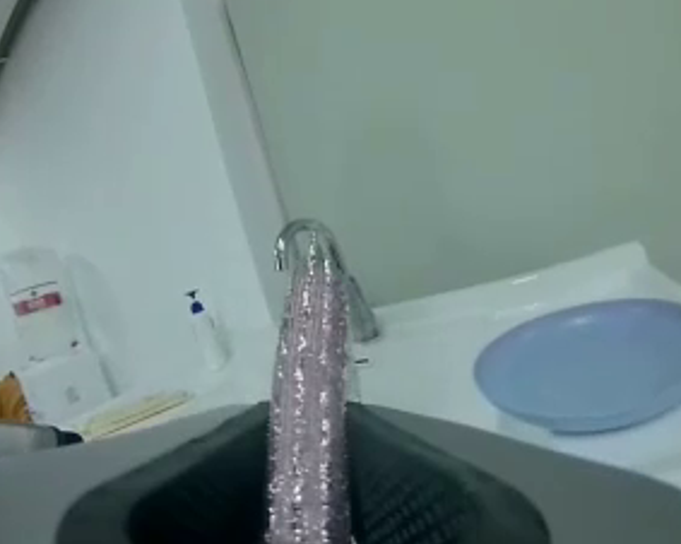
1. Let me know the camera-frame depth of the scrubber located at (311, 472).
88 mm
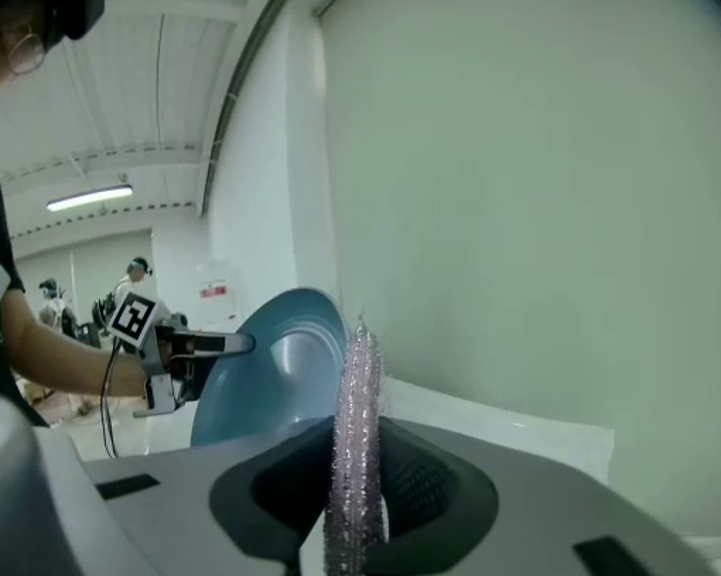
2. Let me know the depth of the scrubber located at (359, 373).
101 mm
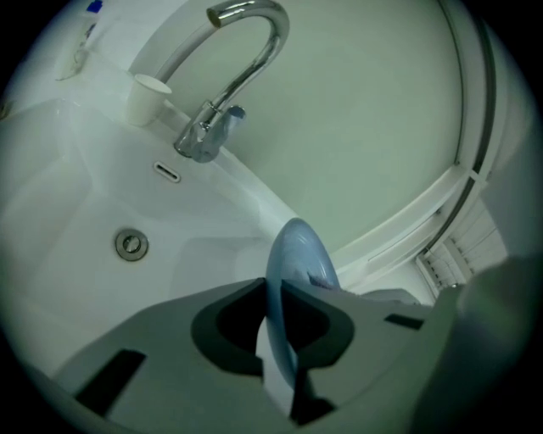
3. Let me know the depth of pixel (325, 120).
371 mm
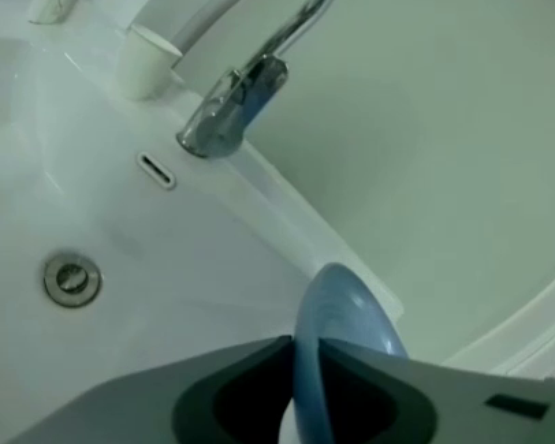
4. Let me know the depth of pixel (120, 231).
211 mm
